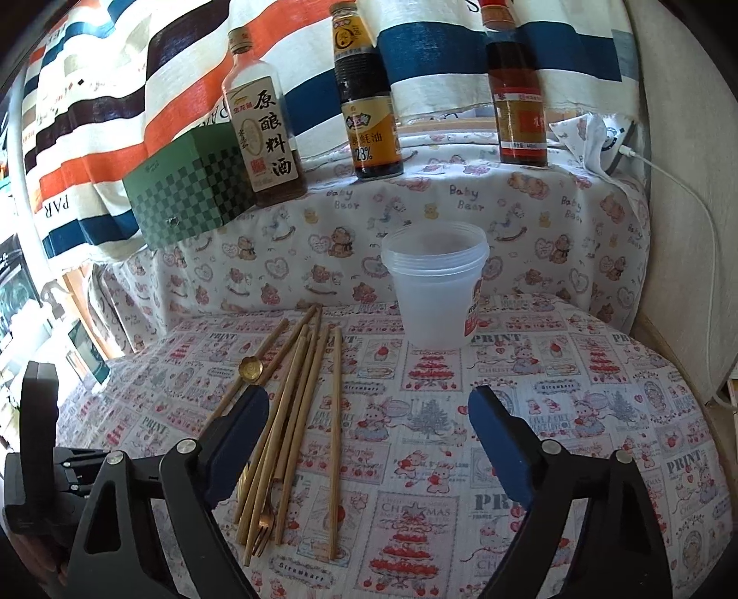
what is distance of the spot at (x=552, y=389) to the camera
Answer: 19.8 centimetres
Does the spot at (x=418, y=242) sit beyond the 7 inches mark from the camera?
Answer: Yes
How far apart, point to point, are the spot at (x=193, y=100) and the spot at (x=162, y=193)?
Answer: 18.1 centimetres
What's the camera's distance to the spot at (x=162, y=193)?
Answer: 27.8 centimetres
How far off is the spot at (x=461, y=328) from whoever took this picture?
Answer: 25.3 centimetres
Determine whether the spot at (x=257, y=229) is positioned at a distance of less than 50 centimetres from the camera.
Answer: Yes
